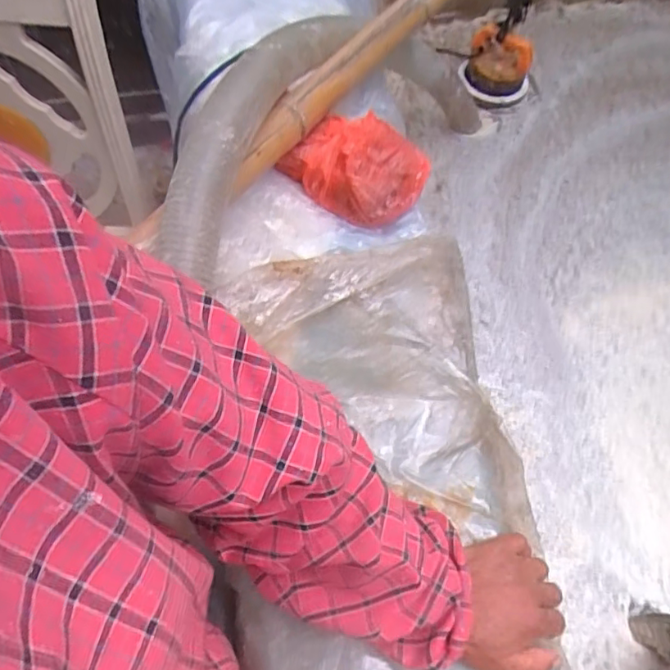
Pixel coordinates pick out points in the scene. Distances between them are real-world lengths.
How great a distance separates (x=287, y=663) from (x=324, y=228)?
42.0 cm

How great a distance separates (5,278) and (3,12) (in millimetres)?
791

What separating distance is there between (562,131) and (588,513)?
2.000ft

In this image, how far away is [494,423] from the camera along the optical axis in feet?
1.731

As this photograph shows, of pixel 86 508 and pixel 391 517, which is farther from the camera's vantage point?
pixel 391 517

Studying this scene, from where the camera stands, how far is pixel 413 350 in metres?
0.541

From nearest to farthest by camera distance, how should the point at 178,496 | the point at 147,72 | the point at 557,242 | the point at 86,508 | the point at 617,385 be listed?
the point at 86,508 < the point at 178,496 < the point at 617,385 < the point at 557,242 < the point at 147,72

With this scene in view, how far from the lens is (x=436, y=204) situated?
914 millimetres

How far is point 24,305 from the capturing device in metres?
0.178

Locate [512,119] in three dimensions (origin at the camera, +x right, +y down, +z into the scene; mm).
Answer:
(309, -376, 957)

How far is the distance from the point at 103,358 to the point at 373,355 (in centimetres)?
36.1

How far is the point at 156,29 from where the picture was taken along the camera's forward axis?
4.210 feet

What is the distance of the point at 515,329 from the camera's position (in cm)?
80.1

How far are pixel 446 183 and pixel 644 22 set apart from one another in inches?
20.22

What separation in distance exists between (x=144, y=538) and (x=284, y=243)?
435 mm

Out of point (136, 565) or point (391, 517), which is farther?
point (391, 517)

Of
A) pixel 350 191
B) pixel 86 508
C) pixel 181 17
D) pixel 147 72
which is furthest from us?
pixel 147 72

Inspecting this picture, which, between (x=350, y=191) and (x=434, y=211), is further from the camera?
(x=434, y=211)

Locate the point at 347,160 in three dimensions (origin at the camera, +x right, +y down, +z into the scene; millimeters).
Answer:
(13, -184, 577)

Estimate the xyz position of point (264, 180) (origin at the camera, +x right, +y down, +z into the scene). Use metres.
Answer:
(-0.084, -0.183, 0.650)

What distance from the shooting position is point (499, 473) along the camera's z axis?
20.32 inches

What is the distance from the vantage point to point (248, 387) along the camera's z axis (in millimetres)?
304

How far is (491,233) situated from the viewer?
0.879m
